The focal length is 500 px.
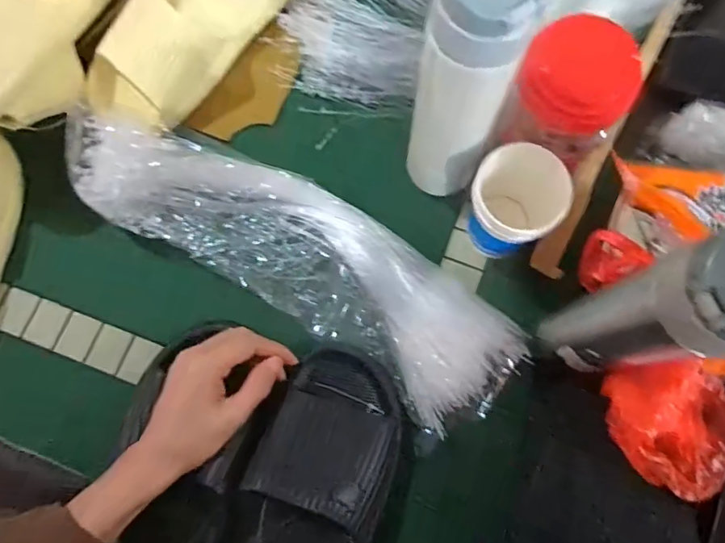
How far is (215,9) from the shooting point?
0.515 m

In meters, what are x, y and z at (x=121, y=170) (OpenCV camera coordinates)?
(-0.206, -0.085, 0.446)

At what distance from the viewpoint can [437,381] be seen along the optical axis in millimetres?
413

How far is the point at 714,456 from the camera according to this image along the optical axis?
334 mm

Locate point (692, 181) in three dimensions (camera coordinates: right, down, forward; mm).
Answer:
(275, -75, 413)

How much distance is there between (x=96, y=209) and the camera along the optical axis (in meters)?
0.439

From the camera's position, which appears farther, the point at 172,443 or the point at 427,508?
the point at 427,508

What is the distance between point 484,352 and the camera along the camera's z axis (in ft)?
1.355

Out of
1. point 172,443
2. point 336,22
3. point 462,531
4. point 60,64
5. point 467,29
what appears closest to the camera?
point 467,29

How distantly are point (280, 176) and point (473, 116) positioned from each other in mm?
184

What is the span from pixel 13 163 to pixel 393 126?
356 millimetres

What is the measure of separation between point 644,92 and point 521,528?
44.7 cm

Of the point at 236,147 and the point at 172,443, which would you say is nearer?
the point at 172,443

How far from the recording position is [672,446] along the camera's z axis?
338 millimetres

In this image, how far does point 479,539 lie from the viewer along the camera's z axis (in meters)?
0.412

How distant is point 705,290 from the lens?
0.788 ft

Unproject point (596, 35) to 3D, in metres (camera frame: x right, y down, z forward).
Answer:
(0.170, -0.170, 0.370)

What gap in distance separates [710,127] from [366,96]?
31.7 cm

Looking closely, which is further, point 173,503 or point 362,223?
point 362,223

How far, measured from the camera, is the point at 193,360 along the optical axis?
0.376m

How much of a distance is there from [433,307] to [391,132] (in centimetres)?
18.5

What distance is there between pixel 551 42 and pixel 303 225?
0.248 meters

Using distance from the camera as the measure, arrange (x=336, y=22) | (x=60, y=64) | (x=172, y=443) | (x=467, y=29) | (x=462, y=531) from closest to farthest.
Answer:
(x=467, y=29)
(x=172, y=443)
(x=462, y=531)
(x=60, y=64)
(x=336, y=22)
